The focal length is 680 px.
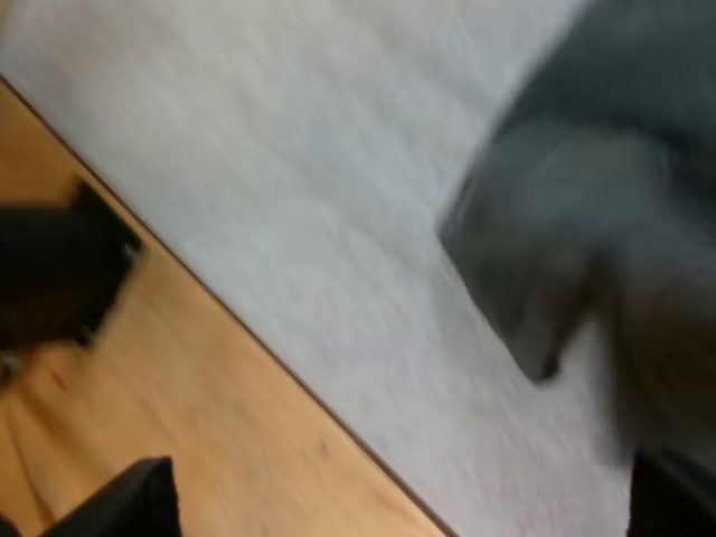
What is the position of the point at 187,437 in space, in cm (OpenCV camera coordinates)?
(-11.0, 9.8, 42.0)

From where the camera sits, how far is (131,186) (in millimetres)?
428

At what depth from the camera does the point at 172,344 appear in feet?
1.369

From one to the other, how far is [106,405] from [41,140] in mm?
183

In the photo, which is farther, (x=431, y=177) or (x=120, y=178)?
(x=120, y=178)

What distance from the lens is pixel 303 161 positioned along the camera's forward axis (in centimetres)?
36.1

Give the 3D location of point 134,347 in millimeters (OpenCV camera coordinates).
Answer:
(-147, 44, 435)

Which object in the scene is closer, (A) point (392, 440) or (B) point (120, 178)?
(A) point (392, 440)

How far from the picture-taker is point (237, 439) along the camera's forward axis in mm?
398

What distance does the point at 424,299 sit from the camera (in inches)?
13.13

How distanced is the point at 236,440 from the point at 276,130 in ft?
0.588

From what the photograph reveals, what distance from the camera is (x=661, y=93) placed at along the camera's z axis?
10.48 inches

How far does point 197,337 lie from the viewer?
40.7cm

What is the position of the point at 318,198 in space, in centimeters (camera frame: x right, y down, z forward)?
(-2.5, -4.2, 35.9)

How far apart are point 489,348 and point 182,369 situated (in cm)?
19.6

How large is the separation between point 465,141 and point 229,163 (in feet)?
0.469

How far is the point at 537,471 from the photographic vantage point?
315mm

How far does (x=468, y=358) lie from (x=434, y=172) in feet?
0.296

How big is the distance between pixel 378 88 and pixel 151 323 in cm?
20.6

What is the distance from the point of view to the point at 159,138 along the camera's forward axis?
0.412 m
